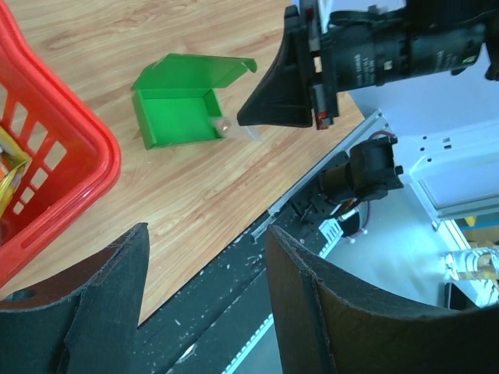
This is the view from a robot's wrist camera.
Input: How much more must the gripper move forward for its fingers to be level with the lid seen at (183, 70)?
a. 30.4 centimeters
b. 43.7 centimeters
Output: a
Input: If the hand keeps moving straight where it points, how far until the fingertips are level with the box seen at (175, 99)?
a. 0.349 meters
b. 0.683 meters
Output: a
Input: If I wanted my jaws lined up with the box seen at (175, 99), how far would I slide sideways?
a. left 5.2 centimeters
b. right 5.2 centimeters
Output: a
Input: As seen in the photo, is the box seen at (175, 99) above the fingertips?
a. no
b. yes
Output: b
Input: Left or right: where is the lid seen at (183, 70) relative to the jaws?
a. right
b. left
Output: b
